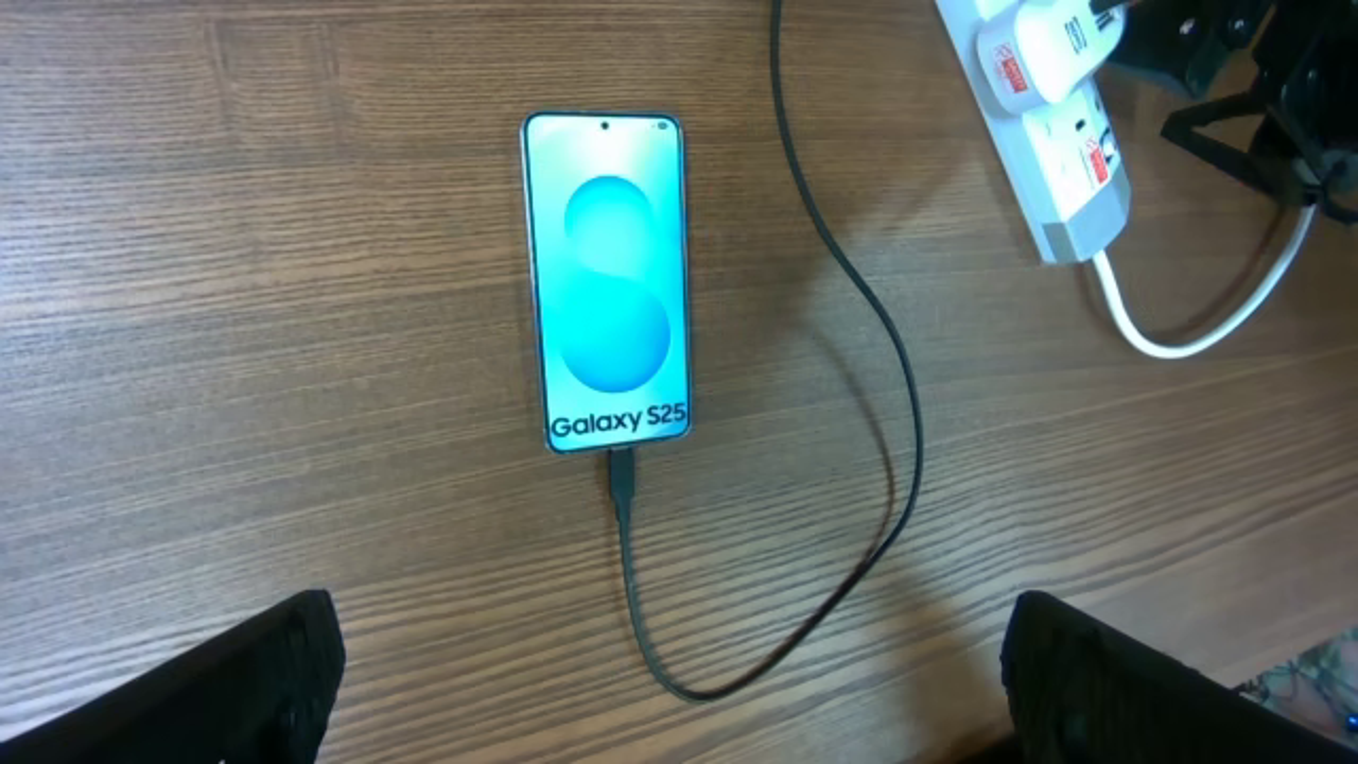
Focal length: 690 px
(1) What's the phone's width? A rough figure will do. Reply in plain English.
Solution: The phone has a width of 7 cm.
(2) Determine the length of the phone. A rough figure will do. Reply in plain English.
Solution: The true length of the phone, not its pixel size, is 14 cm.
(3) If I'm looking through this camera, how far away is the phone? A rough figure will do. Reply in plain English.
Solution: The depth of the phone is 29 cm.
